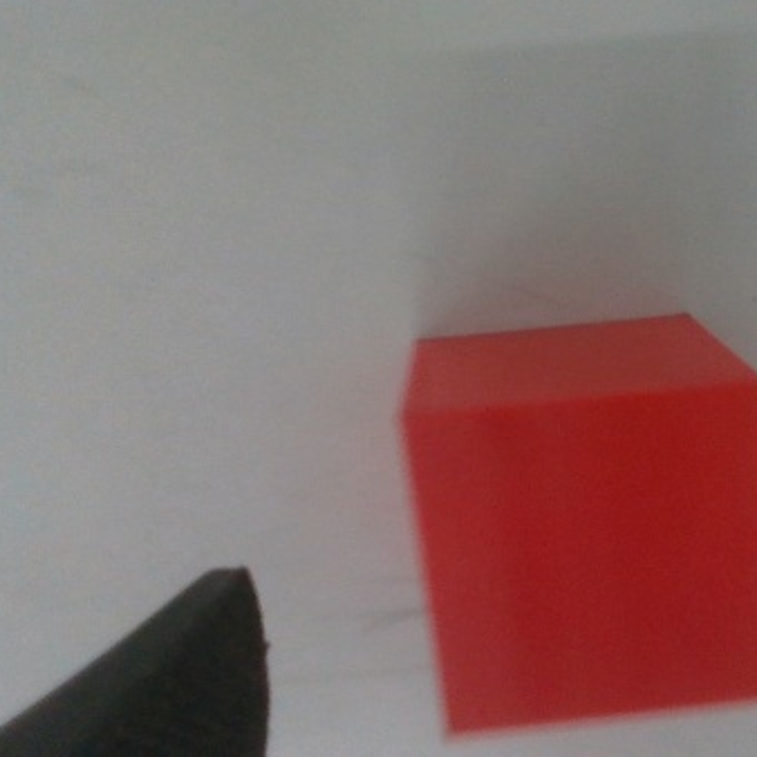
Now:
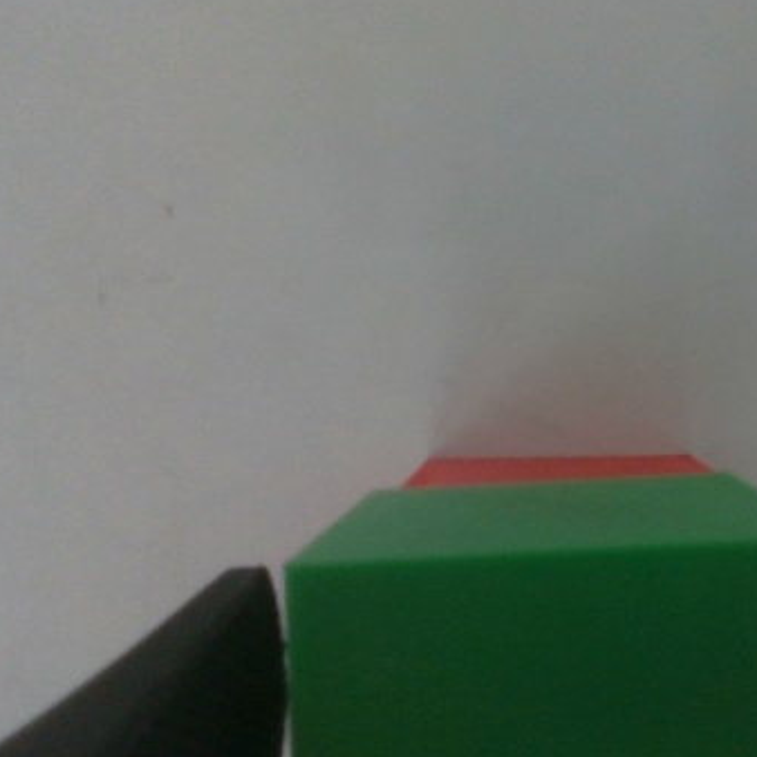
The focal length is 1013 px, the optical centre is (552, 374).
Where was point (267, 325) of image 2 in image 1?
[226, 214]
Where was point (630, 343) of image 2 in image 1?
[616, 201]
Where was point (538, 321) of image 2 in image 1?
[518, 185]
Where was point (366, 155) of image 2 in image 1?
[310, 12]
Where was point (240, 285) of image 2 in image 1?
[190, 172]
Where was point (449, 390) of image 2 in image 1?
[430, 268]
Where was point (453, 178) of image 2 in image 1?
[411, 31]
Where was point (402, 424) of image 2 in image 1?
[384, 307]
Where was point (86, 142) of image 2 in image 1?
out of view
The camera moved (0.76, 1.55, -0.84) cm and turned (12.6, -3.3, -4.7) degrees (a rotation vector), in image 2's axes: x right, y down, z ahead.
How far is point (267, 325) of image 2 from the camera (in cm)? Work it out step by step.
In image 1: (226, 214)
Lens distortion: small
With the camera's turn undone = (226, 214) rotated by (-12.6, 3.3, 4.7) degrees = (298, 416)
Shift in y = 416 − 325 = 91 px
Pixels from centre = 416 − 374 = 42 px
Depth = (focal length × move down − pixels from centre × move ahead) / shift = (1013 × 1.55 − 42 × (-0.84)) / 91 = (1570.15 − (-35.28)) / 91 = 1605.43 / 91 = 17.6 cm
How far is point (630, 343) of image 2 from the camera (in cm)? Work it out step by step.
In image 1: (616, 201)
Lens distortion: small
With the camera's turn undone = (616, 201) rotated by (-12.6, 3.3, 4.7) degrees = (679, 433)
Shift in y = 433 − 343 = 90 px
Pixels from centre = 433 − 374 = 59 px
Depth = (focal length × move down − pixels from centre × move ahead) / shift = (1013 × 1.55 − 59 × (-0.84)) / 90 = (1570.15 − (-49.56)) / 90 = 1619.71 / 90 = 18.0 cm
